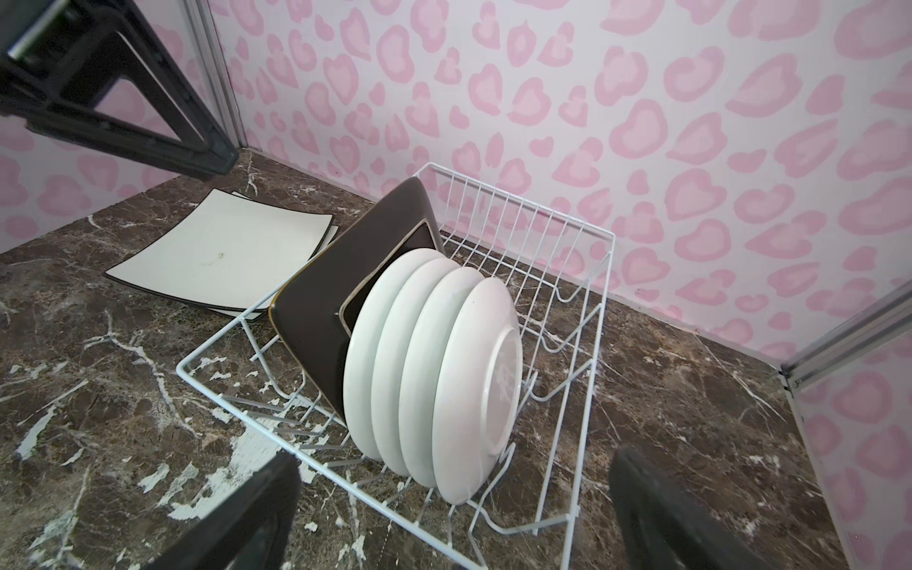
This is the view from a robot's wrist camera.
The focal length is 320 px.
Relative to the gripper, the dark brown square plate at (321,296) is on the left.
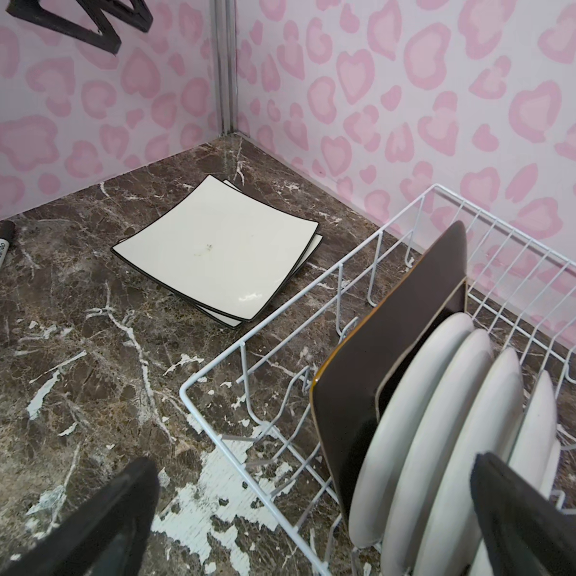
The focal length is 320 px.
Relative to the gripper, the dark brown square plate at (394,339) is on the right.
